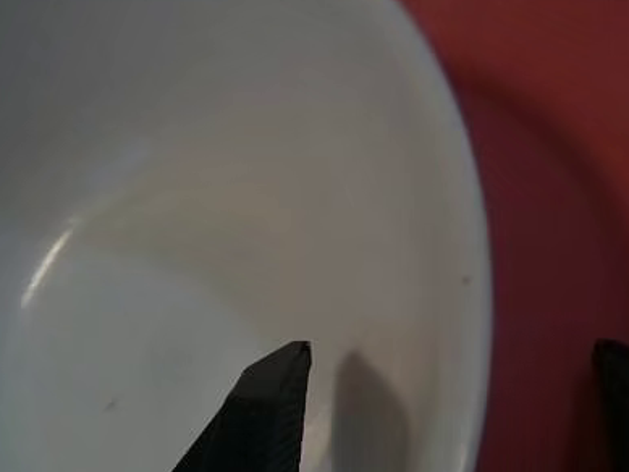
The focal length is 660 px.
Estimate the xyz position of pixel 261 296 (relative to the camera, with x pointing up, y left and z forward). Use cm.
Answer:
(-1.2, 1.0, 13.0)

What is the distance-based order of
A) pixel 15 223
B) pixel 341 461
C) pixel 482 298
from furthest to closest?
pixel 15 223 > pixel 341 461 > pixel 482 298

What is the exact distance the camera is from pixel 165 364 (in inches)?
5.36

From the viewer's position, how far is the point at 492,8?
0.431 ft

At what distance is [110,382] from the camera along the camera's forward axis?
140mm

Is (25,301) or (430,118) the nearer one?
(430,118)

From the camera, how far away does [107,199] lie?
153mm

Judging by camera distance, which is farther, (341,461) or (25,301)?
(25,301)

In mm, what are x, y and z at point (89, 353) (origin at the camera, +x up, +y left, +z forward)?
(-25, 48, 145)

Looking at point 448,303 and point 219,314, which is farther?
point 219,314

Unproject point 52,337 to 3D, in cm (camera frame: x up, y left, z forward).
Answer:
(-2.3, 5.8, 15.3)

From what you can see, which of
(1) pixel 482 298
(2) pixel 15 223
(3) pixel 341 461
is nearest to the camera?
(1) pixel 482 298

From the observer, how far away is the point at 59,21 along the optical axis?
137 mm

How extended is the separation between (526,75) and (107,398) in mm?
107

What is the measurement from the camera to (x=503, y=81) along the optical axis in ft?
0.43

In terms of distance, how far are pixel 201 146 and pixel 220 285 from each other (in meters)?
0.03

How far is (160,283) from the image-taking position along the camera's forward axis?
0.467ft

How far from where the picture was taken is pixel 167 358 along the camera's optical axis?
136mm

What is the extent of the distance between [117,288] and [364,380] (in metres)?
0.07

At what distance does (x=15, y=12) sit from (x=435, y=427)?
0.382 ft

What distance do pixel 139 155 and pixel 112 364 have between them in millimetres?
44

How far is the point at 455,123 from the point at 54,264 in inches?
4.51

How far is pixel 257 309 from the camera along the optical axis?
13.1cm
